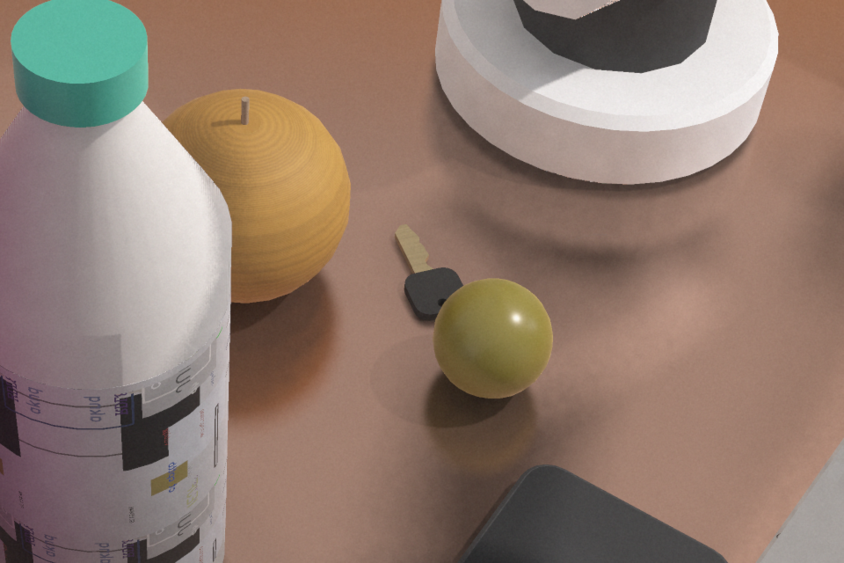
Q: Given the bottle @ (107, 308) and the ball @ (492, 338), return the one closer to the camera.
A: the bottle
Q: For this image, determine the depth of point (554, 110).
A: 25.7 inches
Q: What's the camera depth reading for the key @ (424, 277)?
A: 24.8 inches
Q: If I'm looking through this camera, how far away is point (808, 348)?
A: 24.8 inches
Q: How far apart, point to point, are the ball @ (492, 338) and the key @ (424, 277)?
A: 2.6 inches
Q: What's the distance to point (236, 253) from the camera position?
A: 22.7 inches
Q: How much distance separates the camera from point (725, 266)?
A: 25.7 inches
